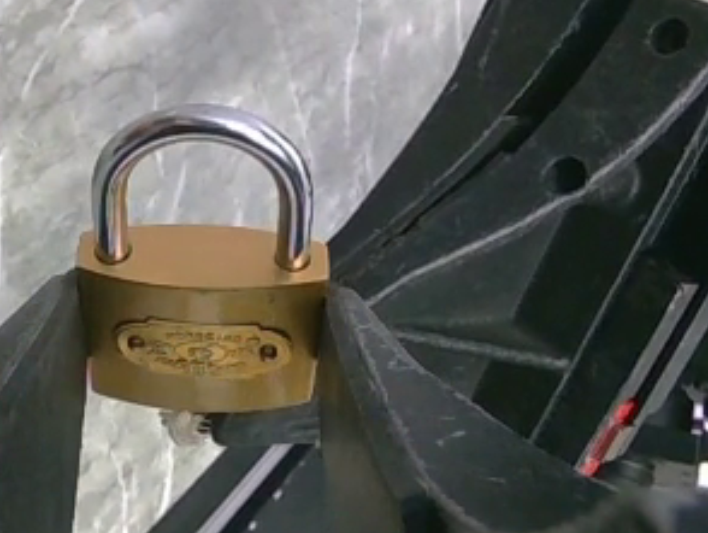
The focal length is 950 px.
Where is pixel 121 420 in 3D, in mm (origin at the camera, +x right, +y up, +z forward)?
(-84, -55, 338)

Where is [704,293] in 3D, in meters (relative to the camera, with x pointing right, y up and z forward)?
(0.071, -0.005, 0.203)

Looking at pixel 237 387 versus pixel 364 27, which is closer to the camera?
pixel 237 387

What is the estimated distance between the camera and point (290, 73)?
0.417 metres

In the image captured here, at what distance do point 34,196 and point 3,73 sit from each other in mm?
41

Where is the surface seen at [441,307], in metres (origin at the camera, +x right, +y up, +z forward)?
(0.017, -0.008, 0.189)

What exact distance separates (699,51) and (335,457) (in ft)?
0.358

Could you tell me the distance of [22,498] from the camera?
9.7 cm

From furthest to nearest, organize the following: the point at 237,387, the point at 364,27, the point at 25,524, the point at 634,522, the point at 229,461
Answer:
the point at 364,27 > the point at 229,461 > the point at 237,387 > the point at 25,524 > the point at 634,522

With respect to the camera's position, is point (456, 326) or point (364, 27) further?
point (364, 27)

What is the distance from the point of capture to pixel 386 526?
0.263ft

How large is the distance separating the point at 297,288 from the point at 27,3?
0.195m

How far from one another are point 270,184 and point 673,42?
24.2 cm

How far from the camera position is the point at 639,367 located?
0.662ft

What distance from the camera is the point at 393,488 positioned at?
0.255ft

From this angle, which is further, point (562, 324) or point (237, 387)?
point (562, 324)

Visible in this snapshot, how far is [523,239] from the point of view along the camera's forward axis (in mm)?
194

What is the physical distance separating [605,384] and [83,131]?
0.629ft

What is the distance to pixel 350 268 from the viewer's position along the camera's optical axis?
0.177 meters

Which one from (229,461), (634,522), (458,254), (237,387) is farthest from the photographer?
(229,461)

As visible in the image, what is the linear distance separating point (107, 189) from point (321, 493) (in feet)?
1.155

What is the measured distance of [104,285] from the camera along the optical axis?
0.134 metres

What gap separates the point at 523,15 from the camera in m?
0.198
